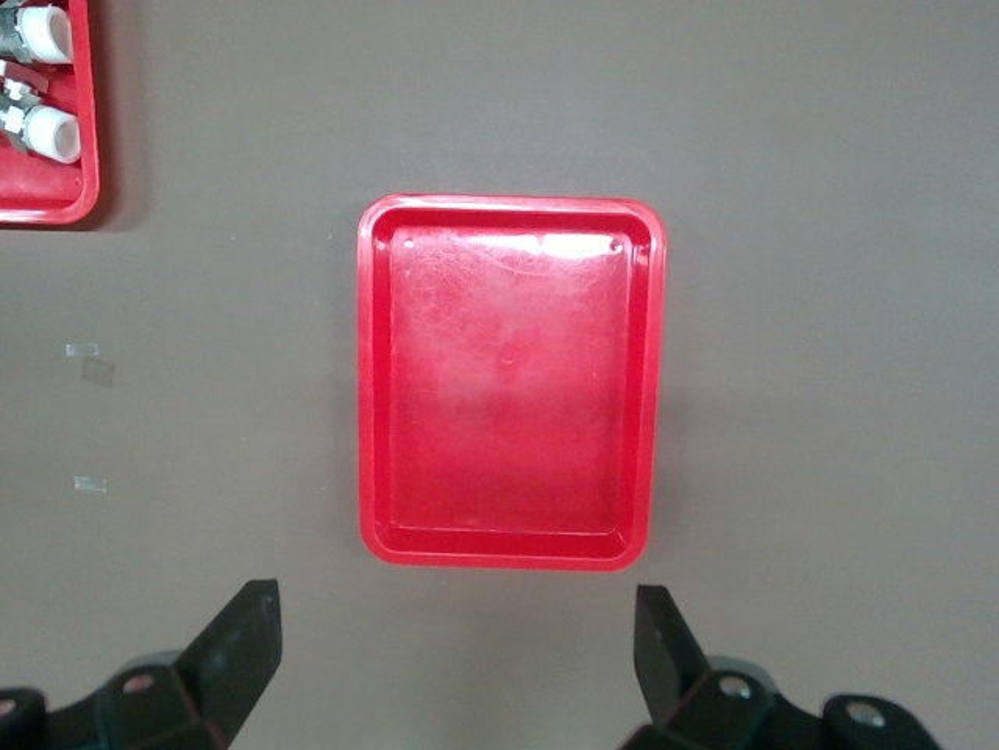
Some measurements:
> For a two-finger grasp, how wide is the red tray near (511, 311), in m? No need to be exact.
About 0.26 meters.
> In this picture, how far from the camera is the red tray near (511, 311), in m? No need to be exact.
Somewhere near 0.55 meters.
